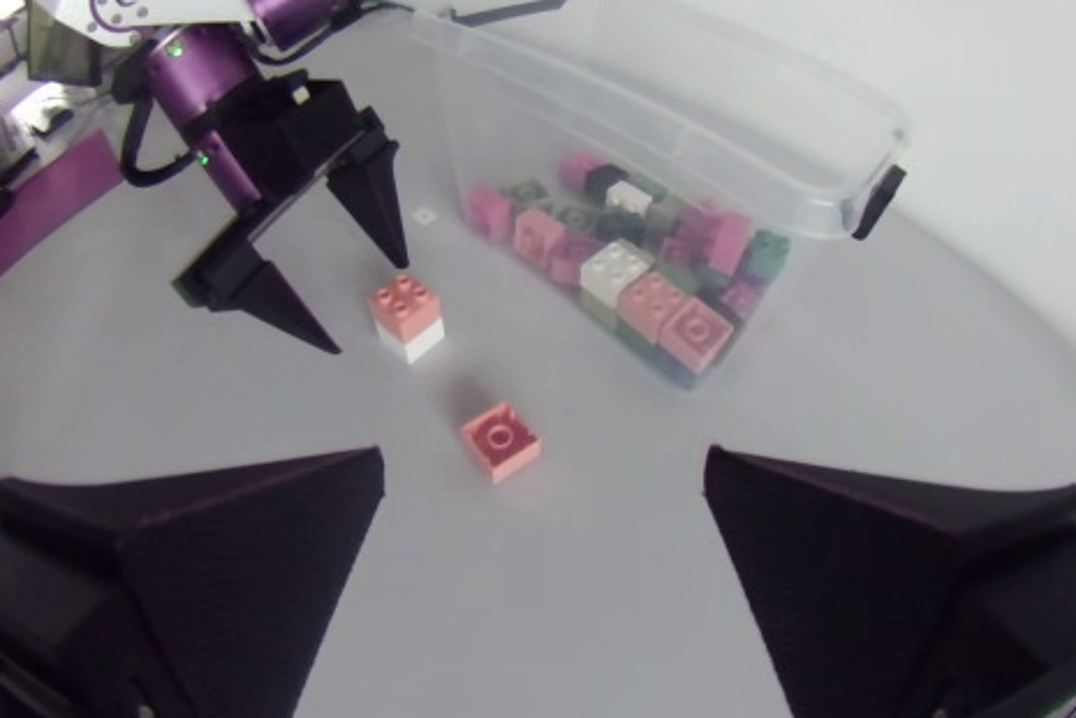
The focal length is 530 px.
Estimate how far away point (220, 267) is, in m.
0.223
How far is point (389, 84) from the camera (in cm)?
59.5
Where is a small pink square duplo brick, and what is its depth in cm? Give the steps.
Location: (503, 443)
Edge pixels: (474, 458), (525, 425)
Span in pixels = √((525 - 474)² + (458 - 425)²) = 61 px
Real span ≈ 3.3 cm
Distance from the camera = focal length × real span / span in pixels = 530 × 3.3 / 61 = 28.7 cm
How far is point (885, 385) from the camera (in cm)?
34.1
